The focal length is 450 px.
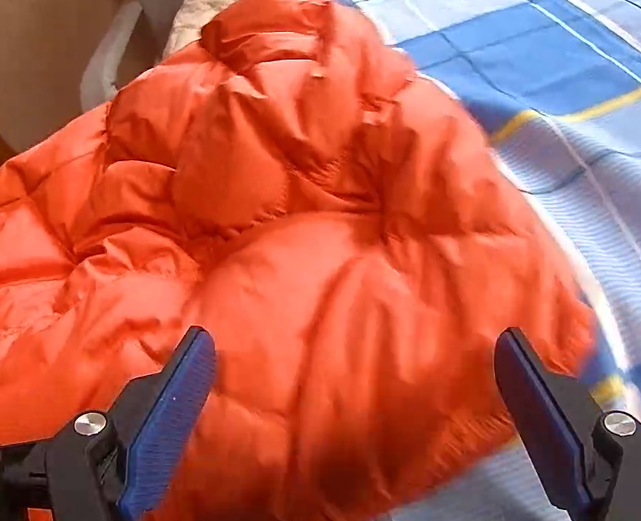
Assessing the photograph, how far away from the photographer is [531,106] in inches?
9.52

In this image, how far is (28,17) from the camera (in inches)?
43.71

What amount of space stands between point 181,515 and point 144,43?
3.710ft

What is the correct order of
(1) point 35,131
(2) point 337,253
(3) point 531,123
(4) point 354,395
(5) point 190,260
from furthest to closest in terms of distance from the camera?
1. (1) point 35,131
2. (3) point 531,123
3. (5) point 190,260
4. (2) point 337,253
5. (4) point 354,395

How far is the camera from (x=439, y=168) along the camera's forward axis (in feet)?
0.48

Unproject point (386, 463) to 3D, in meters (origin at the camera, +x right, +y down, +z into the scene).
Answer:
(0.018, 0.059, 0.121)

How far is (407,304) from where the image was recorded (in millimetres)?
133

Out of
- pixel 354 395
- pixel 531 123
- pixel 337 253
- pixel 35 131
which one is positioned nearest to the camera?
pixel 354 395

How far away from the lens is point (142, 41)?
0.97m

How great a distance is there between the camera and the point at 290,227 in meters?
0.17

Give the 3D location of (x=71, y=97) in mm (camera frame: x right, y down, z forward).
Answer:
(-911, -559, 1376)

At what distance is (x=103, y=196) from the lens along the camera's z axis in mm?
204

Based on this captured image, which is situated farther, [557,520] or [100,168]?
[100,168]

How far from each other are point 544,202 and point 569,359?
11.4 cm

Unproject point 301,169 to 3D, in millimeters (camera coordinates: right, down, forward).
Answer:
(-8, -35, 173)

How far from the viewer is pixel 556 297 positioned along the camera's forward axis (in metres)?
0.12

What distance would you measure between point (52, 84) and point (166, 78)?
1496 mm

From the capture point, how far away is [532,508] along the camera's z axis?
0.439ft

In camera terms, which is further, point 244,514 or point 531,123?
point 531,123

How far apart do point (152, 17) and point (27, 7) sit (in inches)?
25.77

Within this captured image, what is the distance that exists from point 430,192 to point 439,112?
38 millimetres

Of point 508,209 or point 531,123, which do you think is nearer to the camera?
point 508,209

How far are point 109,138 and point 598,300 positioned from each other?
25.8 centimetres
